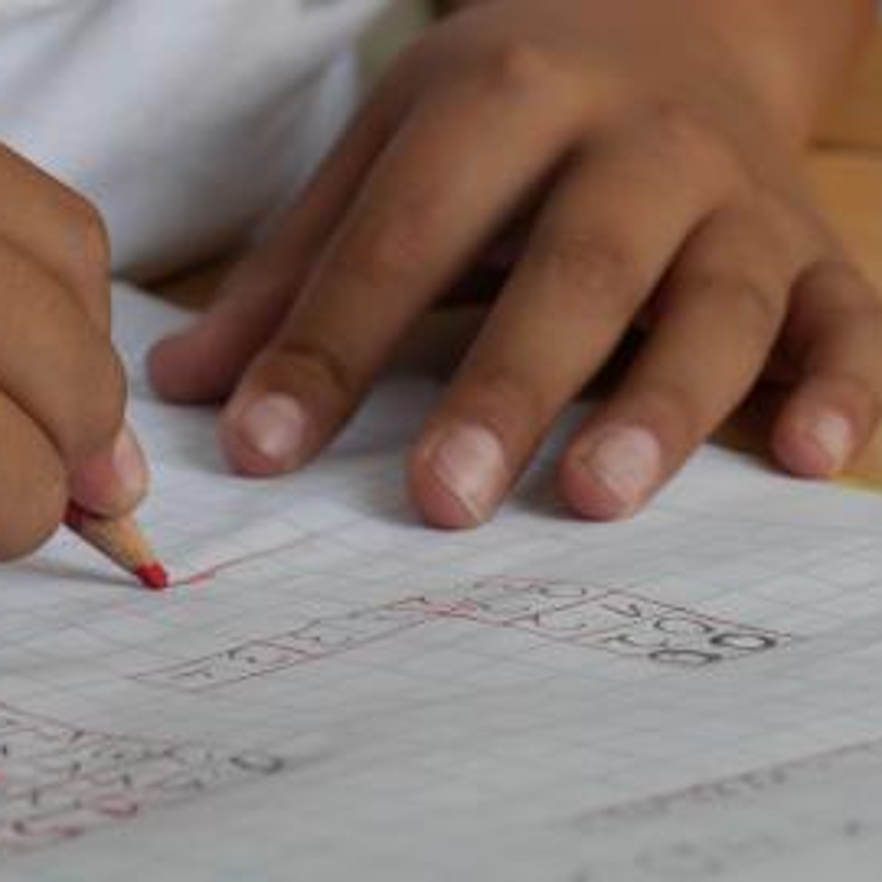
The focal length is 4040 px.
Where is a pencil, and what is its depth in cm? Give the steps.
Pixel: (119, 543)
Opposite edges: (70, 507), (171, 583)
Size in pixels = sqrt((171 - 70)^2 + (583 - 507)^2) = 126 px
Physical size ≈ 1.8 cm
Depth = focal length * physical size / size in pixels = 4040 * 1.8 / 126 = 57.7 cm
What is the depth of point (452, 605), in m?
0.56
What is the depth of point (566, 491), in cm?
60.7
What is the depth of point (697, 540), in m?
0.59
